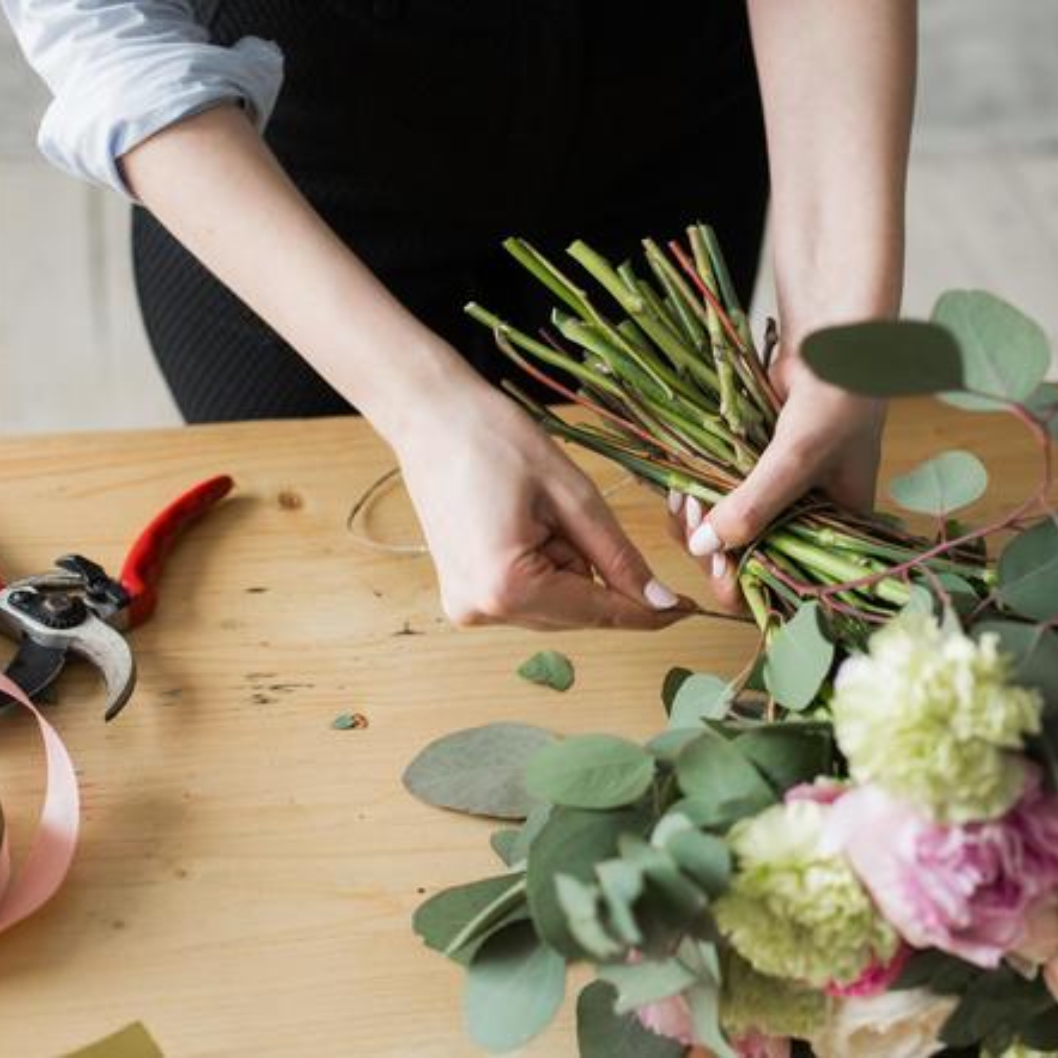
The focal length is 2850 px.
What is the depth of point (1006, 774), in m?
0.957
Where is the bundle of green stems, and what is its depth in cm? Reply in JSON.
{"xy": [707, 422], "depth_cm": 125.4}
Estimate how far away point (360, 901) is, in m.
1.126
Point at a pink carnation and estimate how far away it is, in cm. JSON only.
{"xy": [958, 867], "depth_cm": 95.6}
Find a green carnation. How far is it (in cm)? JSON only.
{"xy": [934, 719], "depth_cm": 94.6}
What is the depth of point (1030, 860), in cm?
96.5
